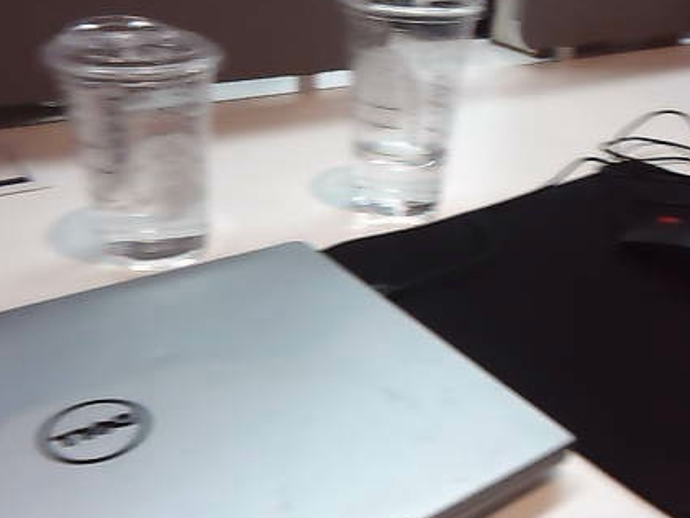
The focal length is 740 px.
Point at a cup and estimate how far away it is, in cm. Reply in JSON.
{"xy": [136, 74], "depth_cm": 38.9}
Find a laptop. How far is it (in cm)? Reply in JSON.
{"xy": [145, 468], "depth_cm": 28.5}
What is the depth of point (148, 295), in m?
0.391
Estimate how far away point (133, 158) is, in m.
0.418
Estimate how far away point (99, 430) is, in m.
0.301
